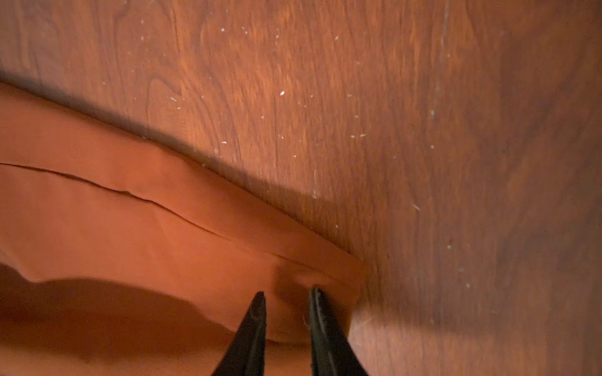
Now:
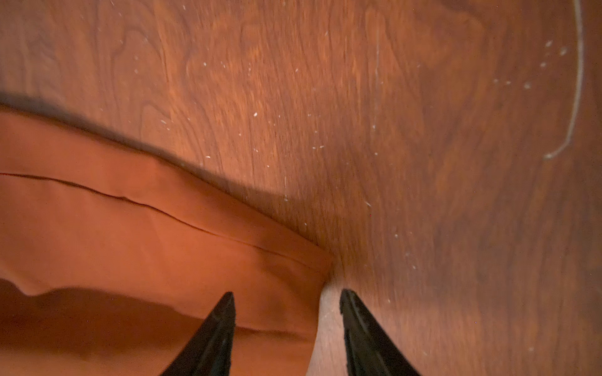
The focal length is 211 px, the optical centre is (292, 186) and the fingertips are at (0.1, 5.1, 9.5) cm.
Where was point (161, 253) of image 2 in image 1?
[167, 254]
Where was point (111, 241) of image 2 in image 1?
[113, 238]
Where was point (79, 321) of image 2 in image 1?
[81, 323]
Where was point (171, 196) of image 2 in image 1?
[178, 193]
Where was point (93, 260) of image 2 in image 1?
[95, 258]
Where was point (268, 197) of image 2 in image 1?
[294, 193]
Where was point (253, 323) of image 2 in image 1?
[274, 334]
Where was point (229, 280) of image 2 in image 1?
[244, 292]
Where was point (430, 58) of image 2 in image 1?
[520, 23]
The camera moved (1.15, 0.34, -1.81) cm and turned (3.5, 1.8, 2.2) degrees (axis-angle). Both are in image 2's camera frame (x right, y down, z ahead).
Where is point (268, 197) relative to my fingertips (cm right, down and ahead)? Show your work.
In image 1: (294, 193)
Lens distortion: small
Corrected for the turn = (294, 193) rotated by (-3.5, -1.8, -2.2) degrees = (288, 206)
Shift in x = 288 - 268 = 20 px
Pixels from centre = 288 - 292 = -4 px
Depth = (focal length · move right - pixels from centre · move ahead) / shift = (211 · 1.15 - (-4) · (-1.81)) / 20 = (242.65 - 7.24) / 20 = 235.41 / 20 = 11.8 cm
Right of the camera = (x - centre x) · depth / focal length = (268 - 292) · 11.8 / 211 = -1.3 cm
Down from the camera = (y - centre y) · depth / focal length = (197 - 186) · 11.8 / 211 = 0.6 cm
Offset = (right, down, depth) - fingertips = (-1.3, 0.6, 11.8) - (0.1, 5.1, 9.5) = (-1.4, -4.5, 2.3) cm
Is that point where the fingertips would close? no
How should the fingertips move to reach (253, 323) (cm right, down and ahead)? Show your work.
In image 1: (274, 334)
Lens distortion: small
Corrected for the turn = (274, 334) rotated by (-3.5, -1.8, -2.2) degrees = (273, 355)
Shift in y = 355 - 323 = 32 px
Pixels from centre = 355 - 186 = 169 px
Depth = (focal length · move down - pixels from centre · move ahead) / shift = (211 · 0.34 - 169 · (-1.81)) / 32 = (71.74 - (-305.89)) / 32 = 377.63 / 32 = 11.8 cm
Right of the camera ≈ -2.2 cm
Down from the camera ≈ 7.2 cm
Offset = (right, down, depth) - fingertips = (-2.2, 7.2, 11.8) - (0.1, 5.1, 9.5) = (-2.3, 2.1, 2.3) cm
Is that point where the fingertips would close? no
